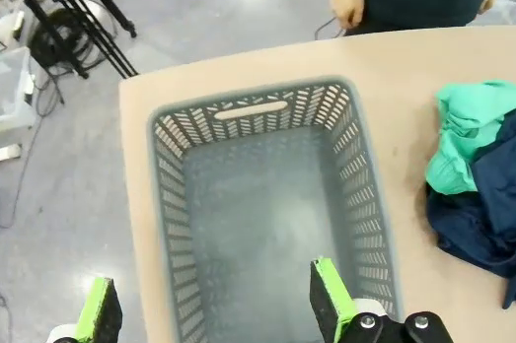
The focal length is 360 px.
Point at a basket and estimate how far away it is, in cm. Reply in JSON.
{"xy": [267, 190], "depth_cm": 45.7}
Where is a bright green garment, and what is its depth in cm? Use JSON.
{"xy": [472, 109], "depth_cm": 34.6}
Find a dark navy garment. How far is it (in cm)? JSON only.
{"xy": [487, 226], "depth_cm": 36.8}
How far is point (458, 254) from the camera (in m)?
0.401
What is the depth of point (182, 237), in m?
0.404
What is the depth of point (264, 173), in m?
0.462
